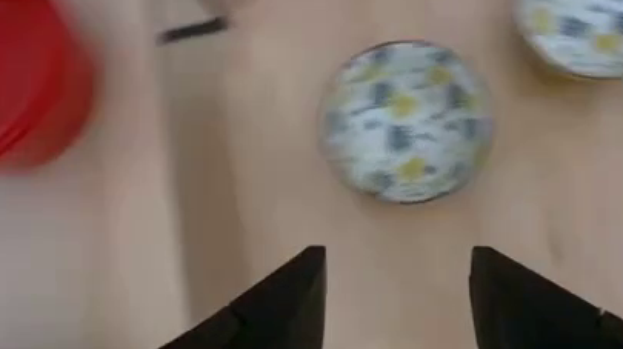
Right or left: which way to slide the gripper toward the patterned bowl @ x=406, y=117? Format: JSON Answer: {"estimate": "right"}
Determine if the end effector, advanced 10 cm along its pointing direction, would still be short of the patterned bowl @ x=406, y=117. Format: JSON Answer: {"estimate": true}
